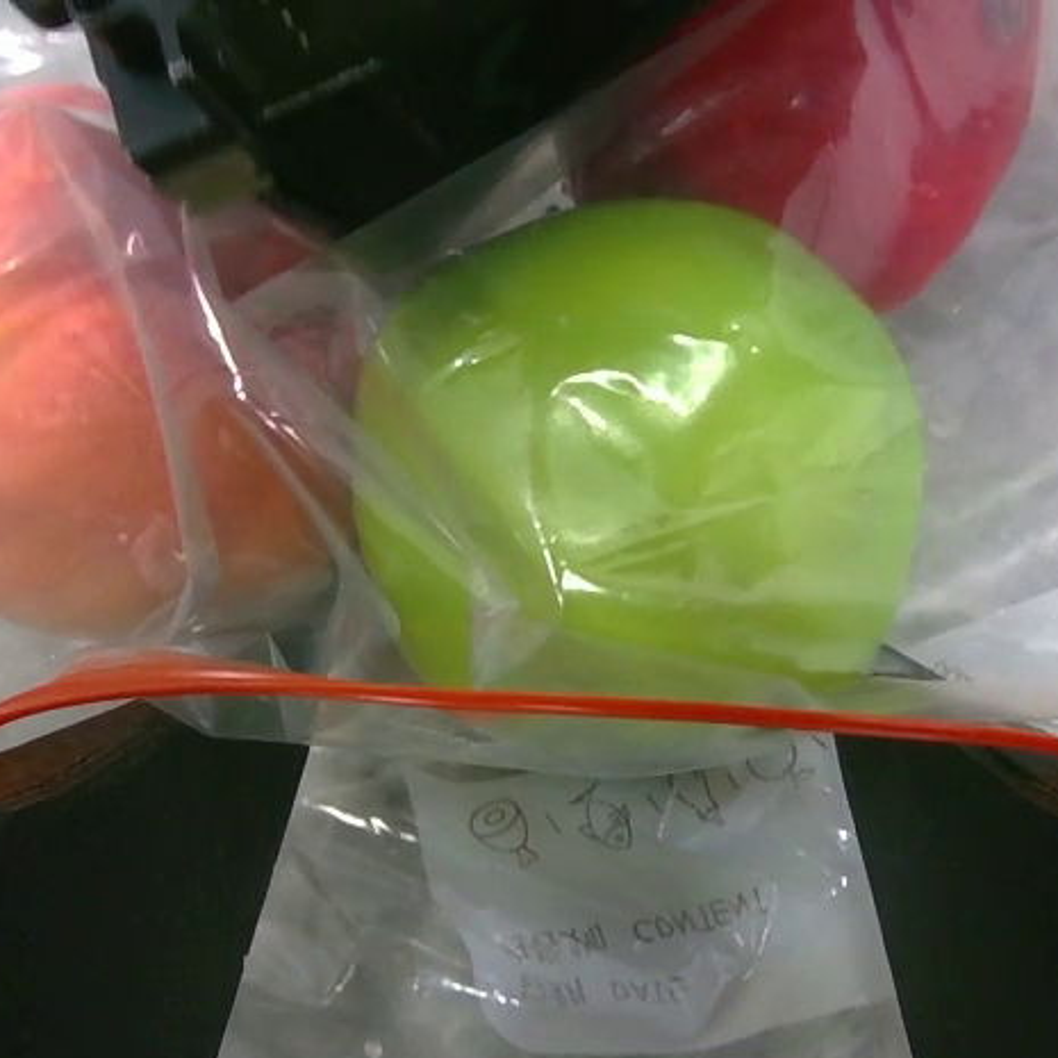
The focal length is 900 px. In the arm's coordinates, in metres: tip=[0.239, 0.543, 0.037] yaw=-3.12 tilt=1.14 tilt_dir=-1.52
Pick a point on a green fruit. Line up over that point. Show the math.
Green fruit: at (640, 419)
Spot straight below the gripper: (568, 652)
Offset right in the picture ~ 0.014 m
Offset up in the picture ~ 0.021 m
Picture right, in the arm's axes = (cos(yaw), sin(yaw)) = (cos(-3.12), sin(-3.12)) = (-1.000, -0.022)
Picture up, in the arm's axes = (-sin(yaw), cos(yaw)) = (0.022, -1.000)
Move = offset right * picture right + offset up * picture up = 0.014 * (-1.000, -0.022) + 0.021 * (0.022, -1.000) = (-0.014, -0.021) m
New position = tip + move = (0.239, 0.543) + (-0.014, -0.021) = (0.225, 0.522) m
Distance to move = sqrt((-0.014)**2 + (-0.021)**2) = 0.025 m
Lined up already (within 0.02 m)? 0.025 >= 0.02, so no
